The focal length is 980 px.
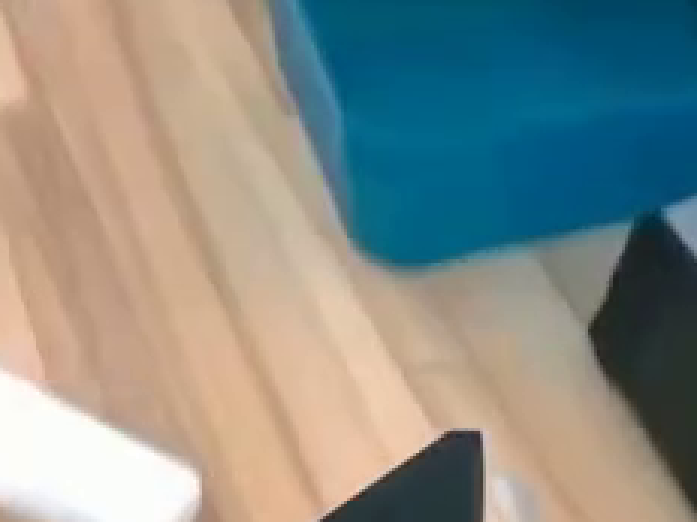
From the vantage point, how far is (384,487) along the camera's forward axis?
0.300ft

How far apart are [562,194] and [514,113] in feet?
0.230

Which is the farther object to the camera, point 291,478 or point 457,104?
point 457,104

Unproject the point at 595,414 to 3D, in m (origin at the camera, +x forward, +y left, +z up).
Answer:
(0.278, -0.072, -0.045)

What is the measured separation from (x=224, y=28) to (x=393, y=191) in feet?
0.408

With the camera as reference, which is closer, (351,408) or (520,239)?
(351,408)

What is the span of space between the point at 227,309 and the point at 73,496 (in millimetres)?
73

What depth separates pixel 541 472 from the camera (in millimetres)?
267

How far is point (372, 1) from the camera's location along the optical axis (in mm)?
368

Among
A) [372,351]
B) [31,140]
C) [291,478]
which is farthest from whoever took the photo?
[31,140]

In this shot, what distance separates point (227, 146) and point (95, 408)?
97mm

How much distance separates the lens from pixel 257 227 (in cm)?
31.3

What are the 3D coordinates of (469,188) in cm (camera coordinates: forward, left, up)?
(27.3, -3.4, 2.0)

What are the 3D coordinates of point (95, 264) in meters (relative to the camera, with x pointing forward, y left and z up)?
(0.303, 0.069, -0.001)

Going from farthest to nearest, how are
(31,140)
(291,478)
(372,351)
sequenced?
1. (31,140)
2. (372,351)
3. (291,478)

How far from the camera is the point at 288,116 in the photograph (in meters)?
0.342

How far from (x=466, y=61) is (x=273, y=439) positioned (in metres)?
0.163

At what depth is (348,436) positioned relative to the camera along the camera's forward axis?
0.894 ft

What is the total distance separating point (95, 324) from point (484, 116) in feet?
0.479

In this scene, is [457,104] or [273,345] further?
[457,104]

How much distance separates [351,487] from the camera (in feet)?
0.866

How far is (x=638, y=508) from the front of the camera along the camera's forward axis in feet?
0.856

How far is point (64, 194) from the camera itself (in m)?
0.318
